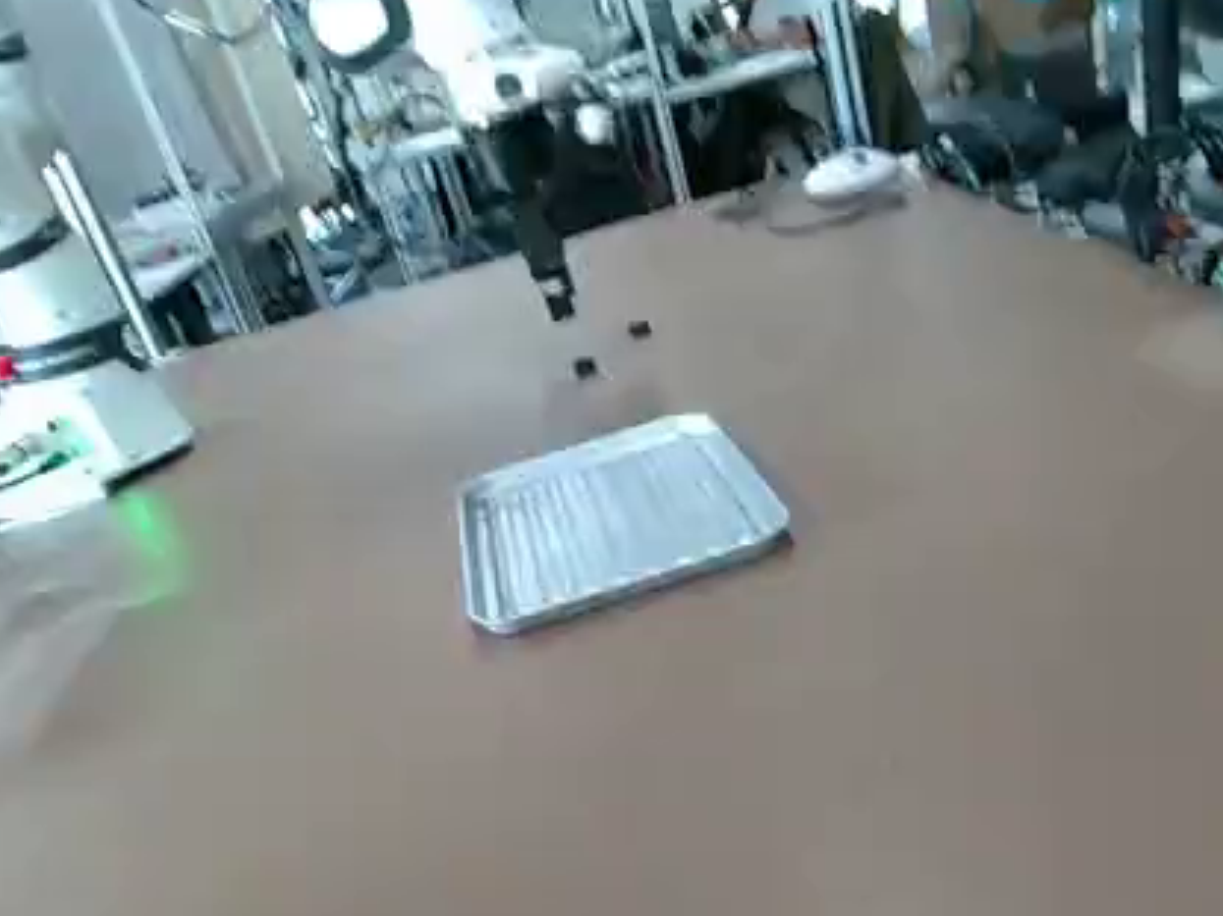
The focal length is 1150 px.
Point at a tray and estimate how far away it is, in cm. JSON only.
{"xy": [655, 505], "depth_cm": 76.3}
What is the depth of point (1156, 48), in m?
1.338
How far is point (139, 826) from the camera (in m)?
0.580
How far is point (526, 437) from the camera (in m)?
0.976
